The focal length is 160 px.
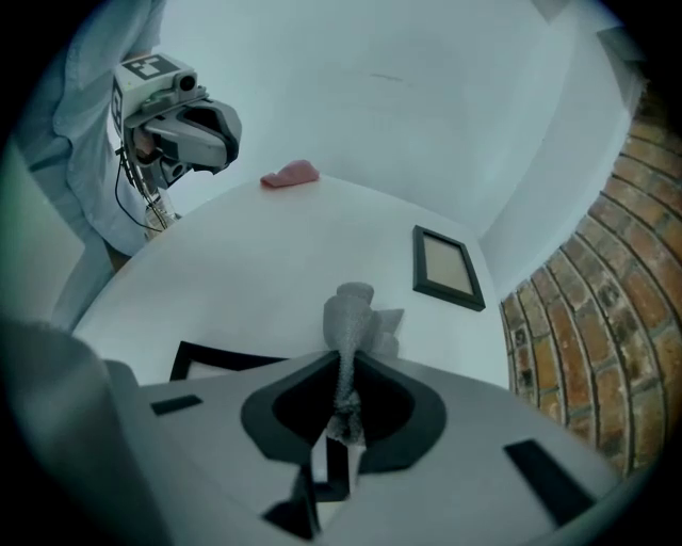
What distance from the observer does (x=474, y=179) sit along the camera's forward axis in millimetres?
345

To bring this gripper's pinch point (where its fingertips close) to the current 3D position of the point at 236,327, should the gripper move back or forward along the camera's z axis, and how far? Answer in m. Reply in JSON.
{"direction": "forward", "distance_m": 0.030}

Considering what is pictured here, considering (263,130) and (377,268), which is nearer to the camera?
(377,268)

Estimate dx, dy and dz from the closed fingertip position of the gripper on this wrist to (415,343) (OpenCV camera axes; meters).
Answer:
(0.083, 0.023, 0.046)

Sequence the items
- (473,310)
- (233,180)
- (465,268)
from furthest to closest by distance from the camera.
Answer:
1. (233,180)
2. (465,268)
3. (473,310)

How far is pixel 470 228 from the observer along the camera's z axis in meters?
0.375

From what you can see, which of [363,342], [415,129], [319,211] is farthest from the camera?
[415,129]

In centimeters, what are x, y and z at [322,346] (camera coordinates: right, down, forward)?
(-1.9, 6.8, 14.0)

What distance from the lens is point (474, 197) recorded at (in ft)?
1.229

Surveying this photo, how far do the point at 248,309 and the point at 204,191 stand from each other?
1.191m

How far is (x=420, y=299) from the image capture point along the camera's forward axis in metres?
0.193

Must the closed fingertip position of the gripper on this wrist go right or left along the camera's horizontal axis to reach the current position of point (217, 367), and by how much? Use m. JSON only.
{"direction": "left", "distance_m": 0.101}

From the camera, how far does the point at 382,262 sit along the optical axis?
0.741 ft

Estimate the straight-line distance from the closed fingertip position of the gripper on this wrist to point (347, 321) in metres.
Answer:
0.022

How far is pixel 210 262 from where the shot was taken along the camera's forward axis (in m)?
0.180

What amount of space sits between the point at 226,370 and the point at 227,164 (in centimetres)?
18.3

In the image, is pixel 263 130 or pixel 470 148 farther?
pixel 263 130

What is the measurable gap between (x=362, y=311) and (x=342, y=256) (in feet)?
0.365

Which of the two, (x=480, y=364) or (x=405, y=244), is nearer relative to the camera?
(x=480, y=364)

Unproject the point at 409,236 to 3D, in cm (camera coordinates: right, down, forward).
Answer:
(12.5, -6.8, 28.6)

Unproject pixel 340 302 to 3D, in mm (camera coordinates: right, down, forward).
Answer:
(-2, 25, 132)

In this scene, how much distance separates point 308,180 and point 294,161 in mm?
60

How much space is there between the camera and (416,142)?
0.354 meters

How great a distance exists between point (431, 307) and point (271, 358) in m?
0.187

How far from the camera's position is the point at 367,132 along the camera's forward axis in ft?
1.262

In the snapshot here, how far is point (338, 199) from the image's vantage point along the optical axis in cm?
34.0

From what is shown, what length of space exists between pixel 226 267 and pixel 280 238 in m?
0.087
